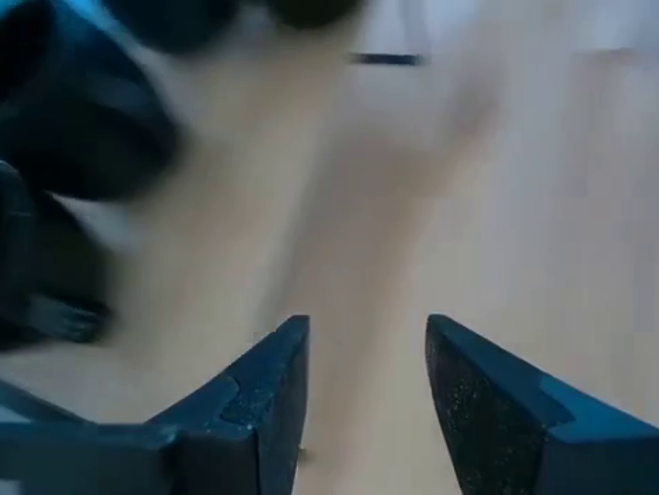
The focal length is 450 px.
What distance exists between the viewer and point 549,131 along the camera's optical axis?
40.6 cm

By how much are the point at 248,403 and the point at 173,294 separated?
0.781 ft

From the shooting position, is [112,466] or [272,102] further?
[272,102]

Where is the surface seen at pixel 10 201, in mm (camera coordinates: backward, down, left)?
(-230, -24, 165)

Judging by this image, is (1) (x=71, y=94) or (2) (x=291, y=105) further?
(2) (x=291, y=105)

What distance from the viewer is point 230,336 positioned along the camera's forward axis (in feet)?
0.862

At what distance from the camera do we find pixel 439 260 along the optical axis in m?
0.395

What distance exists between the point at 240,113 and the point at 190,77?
0.211 ft

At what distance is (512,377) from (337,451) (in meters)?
0.327

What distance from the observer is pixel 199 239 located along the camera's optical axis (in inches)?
11.54

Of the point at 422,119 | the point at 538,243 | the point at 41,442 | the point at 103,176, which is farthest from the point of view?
the point at 422,119

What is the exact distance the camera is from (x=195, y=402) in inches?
2.51

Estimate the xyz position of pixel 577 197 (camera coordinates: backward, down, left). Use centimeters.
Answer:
(-37.9, -4.2, -20.8)

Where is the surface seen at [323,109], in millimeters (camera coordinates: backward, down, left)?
(-301, -92, 4)

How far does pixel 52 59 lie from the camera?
8.99 inches

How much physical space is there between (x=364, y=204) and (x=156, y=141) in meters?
0.213

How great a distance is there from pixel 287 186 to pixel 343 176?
0.570 ft

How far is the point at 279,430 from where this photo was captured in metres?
0.072

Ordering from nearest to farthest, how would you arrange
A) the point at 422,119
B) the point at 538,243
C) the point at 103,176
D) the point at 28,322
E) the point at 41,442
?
the point at 41,442, the point at 28,322, the point at 103,176, the point at 538,243, the point at 422,119

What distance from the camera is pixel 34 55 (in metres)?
0.273

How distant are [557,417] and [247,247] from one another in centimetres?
23.6

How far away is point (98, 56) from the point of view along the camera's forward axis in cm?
24.9

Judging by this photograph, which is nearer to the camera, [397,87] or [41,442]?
[41,442]
